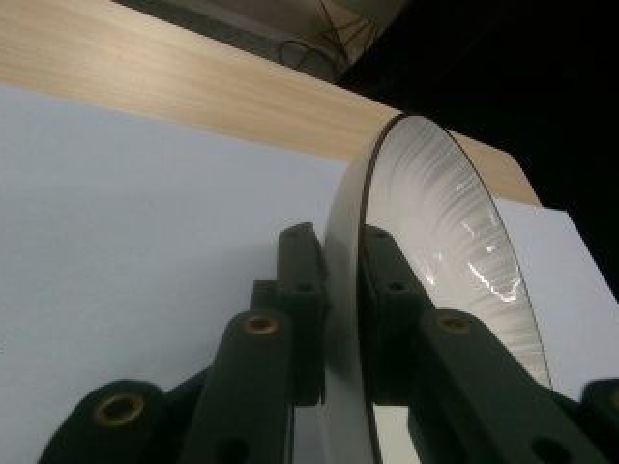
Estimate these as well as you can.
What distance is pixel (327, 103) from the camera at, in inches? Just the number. 13.4
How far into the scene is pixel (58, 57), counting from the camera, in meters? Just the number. 0.197
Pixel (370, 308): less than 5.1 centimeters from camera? nope
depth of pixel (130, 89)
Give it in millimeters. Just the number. 216
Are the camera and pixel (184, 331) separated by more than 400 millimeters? nope
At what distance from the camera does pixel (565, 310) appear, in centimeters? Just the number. 39.6
